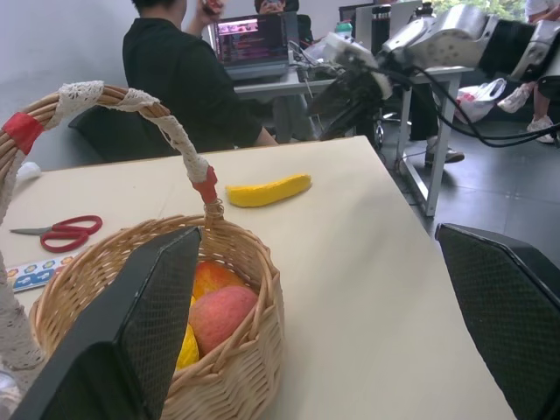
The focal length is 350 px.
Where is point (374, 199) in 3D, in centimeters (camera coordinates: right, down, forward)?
(15.5, -1.9, 55.9)

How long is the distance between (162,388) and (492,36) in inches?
18.32

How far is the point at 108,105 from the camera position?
8.34 inches

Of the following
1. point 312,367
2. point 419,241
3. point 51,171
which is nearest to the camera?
point 312,367

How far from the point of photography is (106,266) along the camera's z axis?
347 mm

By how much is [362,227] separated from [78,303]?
1.187 ft

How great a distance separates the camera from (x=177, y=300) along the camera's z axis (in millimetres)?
81

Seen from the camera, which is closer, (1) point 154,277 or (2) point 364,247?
(1) point 154,277

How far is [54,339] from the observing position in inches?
10.71

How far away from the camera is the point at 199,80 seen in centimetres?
91.2

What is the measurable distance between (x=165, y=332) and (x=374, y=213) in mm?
485

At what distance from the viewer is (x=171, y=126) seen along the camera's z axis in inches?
10.01

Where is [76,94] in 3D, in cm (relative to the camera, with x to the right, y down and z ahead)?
(-11.4, -6.6, 19.1)

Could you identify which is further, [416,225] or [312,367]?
[416,225]

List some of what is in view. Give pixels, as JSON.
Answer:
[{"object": "person", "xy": [188, 79]}]

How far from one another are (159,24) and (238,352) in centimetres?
98.0

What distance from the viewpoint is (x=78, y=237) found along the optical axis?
0.57m

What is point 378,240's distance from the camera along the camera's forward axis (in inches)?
18.49
